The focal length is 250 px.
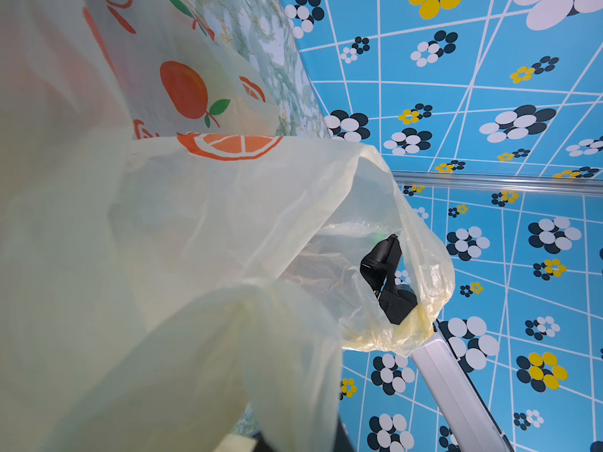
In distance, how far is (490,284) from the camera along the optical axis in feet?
2.410

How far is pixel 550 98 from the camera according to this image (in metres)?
0.522

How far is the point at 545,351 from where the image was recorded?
65.3 centimetres

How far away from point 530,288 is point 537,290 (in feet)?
0.055

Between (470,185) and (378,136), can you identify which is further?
(470,185)

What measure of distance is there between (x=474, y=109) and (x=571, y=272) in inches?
19.38

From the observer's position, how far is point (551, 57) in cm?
45.1

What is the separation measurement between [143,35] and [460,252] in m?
0.880

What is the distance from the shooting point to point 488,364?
68.5cm

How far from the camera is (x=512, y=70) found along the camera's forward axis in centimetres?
48.8

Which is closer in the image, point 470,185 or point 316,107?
point 316,107

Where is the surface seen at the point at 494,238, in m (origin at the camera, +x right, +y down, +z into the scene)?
(0.579, 0.033, 0.764)

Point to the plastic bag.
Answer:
(237, 215)

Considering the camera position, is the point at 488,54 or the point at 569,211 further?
the point at 569,211

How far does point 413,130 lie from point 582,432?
29.93 inches

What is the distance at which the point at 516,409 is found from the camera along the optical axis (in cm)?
64.2

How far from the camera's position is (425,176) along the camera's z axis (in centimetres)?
86.2

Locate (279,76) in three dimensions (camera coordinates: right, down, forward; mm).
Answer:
(-41, -262, 458)
